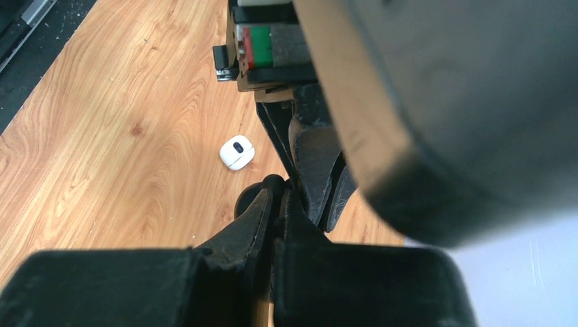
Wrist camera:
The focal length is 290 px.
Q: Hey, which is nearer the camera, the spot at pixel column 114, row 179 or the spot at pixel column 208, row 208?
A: The spot at pixel column 114, row 179.
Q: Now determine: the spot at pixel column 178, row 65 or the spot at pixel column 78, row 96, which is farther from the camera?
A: The spot at pixel column 178, row 65.
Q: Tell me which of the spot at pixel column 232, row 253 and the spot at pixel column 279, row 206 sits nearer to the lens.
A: The spot at pixel column 232, row 253.
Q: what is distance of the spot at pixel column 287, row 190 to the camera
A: Around 0.138 meters.
